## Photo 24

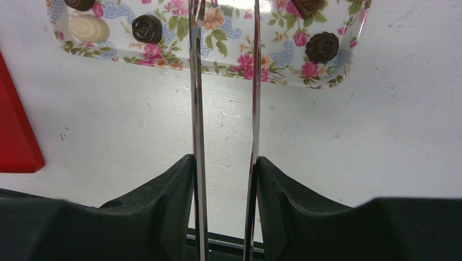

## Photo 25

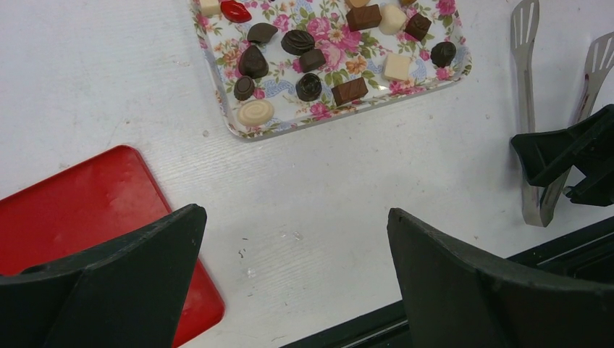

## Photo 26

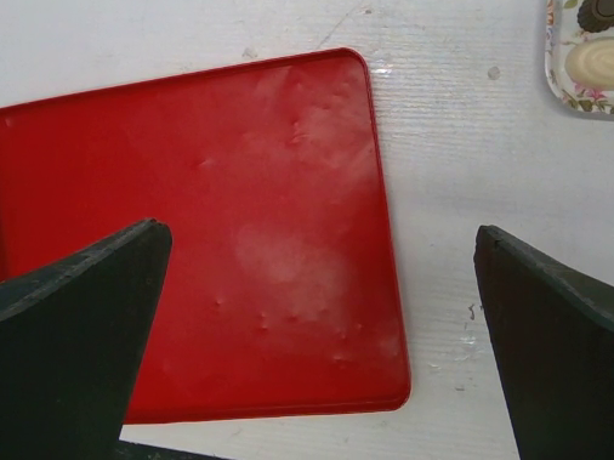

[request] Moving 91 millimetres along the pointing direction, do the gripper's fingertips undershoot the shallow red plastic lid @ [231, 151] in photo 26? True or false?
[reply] True
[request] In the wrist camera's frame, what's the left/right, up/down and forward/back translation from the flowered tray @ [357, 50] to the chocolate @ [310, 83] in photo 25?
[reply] 54 millimetres to the left / 46 millimetres down / 25 millimetres back
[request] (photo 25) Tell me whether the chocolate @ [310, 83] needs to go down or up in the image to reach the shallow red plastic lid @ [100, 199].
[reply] Down
